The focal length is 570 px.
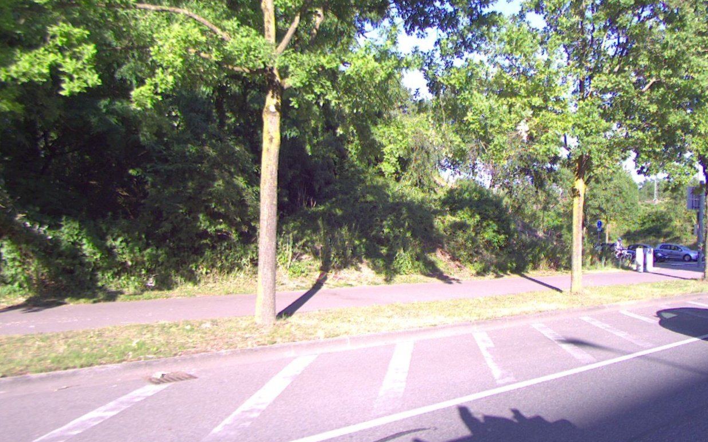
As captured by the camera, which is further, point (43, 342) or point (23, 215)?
point (23, 215)

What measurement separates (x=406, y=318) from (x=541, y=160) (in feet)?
75.0

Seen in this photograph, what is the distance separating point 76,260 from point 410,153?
53.6 feet

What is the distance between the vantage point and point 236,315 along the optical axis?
10.4 metres

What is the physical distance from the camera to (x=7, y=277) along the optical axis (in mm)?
12185

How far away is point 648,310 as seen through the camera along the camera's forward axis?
13000mm

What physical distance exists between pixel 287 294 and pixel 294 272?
3.07 m

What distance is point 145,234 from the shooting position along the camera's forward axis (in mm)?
15028

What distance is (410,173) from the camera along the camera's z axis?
2562 centimetres

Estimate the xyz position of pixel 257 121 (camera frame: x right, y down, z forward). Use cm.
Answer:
(-301, -299, 1808)

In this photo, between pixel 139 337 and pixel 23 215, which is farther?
pixel 23 215

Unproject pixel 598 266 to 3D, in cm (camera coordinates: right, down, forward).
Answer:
(1189, 211, 2734)

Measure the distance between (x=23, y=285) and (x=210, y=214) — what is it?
493 centimetres

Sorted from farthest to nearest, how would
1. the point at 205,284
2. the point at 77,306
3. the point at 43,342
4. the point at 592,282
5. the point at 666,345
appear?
the point at 592,282
the point at 205,284
the point at 77,306
the point at 666,345
the point at 43,342

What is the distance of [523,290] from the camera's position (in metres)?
15.8

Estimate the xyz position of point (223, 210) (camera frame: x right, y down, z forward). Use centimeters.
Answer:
(-334, -24, 1477)

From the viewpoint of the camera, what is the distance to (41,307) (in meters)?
10.6

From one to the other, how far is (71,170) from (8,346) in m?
13.6

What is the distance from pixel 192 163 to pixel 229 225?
1.81 m

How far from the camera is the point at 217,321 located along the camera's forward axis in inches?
371

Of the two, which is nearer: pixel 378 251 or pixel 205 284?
pixel 205 284

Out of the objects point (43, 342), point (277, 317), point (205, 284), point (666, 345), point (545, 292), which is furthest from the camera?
point (545, 292)

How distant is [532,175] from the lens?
3491 centimetres
